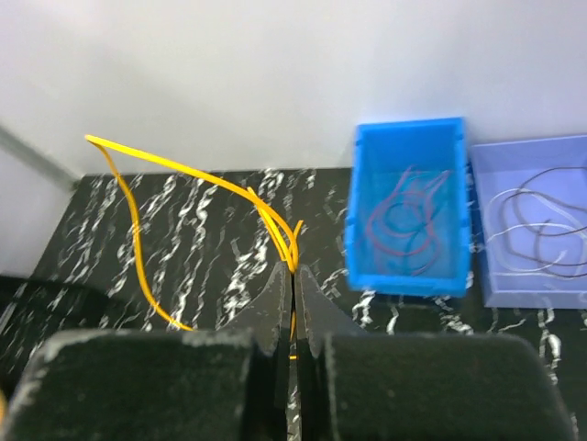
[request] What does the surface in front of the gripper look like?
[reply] It is a black surface with white marble-like veins, next to a plain white wall.
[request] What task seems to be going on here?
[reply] Sorting cables into bins
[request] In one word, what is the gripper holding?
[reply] Cable
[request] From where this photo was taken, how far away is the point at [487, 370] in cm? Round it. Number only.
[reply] 3
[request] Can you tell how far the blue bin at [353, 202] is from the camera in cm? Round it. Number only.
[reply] 49
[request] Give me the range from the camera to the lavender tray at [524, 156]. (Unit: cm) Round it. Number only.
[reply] 53
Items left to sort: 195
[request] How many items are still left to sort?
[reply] 195 items
